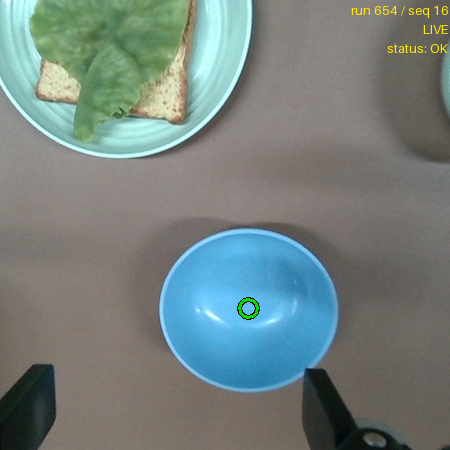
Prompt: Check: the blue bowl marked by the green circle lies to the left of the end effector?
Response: No

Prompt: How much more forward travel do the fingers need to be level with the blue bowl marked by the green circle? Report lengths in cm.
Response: 20.1 cm

